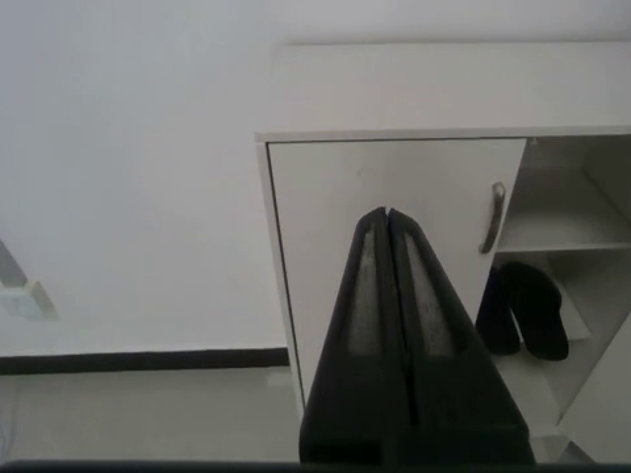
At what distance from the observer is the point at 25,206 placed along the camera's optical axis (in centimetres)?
77.5

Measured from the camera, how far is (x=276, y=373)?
1037 mm

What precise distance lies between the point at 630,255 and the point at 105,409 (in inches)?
42.27

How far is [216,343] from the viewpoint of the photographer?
1.007 m

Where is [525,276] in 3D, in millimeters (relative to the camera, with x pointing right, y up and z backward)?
(377, -72, -741)

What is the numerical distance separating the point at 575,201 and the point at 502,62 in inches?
10.26

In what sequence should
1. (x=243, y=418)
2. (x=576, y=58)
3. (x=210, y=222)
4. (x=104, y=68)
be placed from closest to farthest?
(x=576, y=58), (x=104, y=68), (x=210, y=222), (x=243, y=418)

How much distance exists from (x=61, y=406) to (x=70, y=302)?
27.2 cm

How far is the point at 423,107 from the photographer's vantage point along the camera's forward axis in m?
0.404

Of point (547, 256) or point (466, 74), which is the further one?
point (547, 256)

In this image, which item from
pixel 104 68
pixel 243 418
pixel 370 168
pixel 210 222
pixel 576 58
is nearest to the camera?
pixel 370 168

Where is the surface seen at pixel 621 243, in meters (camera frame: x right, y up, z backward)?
(0.413, -0.010, -0.546)

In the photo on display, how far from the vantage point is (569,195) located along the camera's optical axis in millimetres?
634

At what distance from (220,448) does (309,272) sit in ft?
2.090

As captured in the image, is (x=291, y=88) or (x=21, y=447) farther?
(x=21, y=447)

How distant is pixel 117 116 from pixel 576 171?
733 millimetres

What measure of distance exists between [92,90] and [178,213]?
0.748 feet

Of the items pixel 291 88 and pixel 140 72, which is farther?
pixel 140 72

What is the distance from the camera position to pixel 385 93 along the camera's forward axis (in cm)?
43.0

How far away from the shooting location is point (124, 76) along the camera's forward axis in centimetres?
63.1

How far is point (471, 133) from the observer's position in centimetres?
37.1

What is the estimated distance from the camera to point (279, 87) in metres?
0.459

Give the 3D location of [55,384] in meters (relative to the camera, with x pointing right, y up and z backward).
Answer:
(-0.604, -0.347, -1.056)
